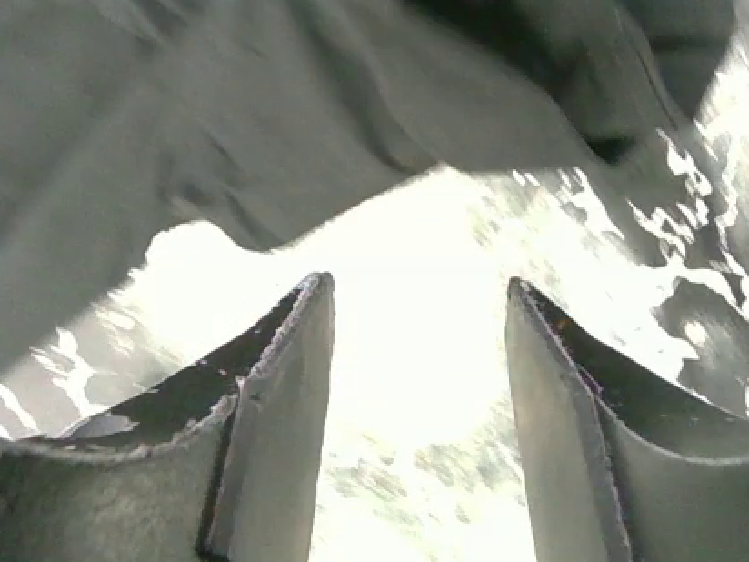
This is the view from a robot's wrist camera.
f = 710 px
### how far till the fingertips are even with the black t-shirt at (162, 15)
Roughly 0.174 m

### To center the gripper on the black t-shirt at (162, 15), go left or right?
Left

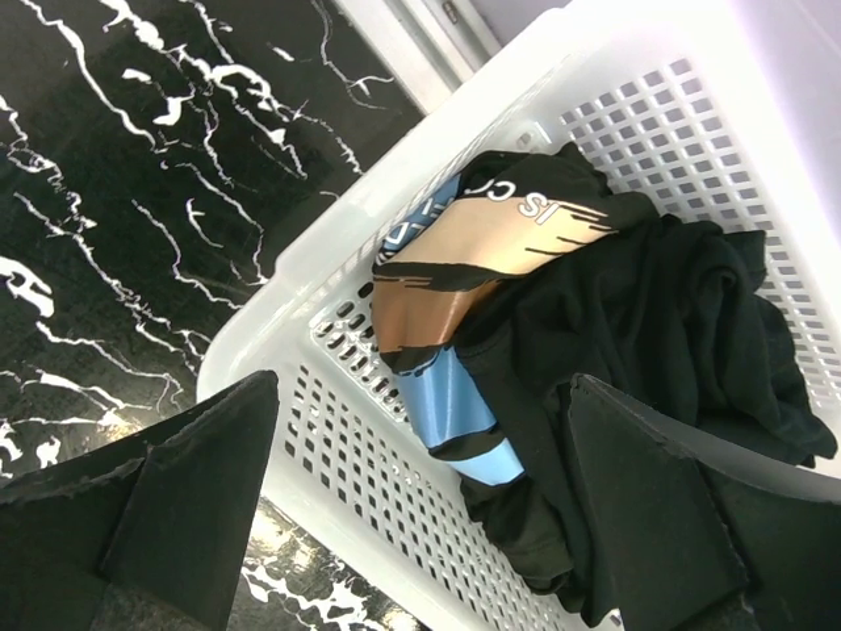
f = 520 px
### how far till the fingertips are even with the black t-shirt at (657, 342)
Roughly 0.073 m

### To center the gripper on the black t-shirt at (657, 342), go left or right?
Right

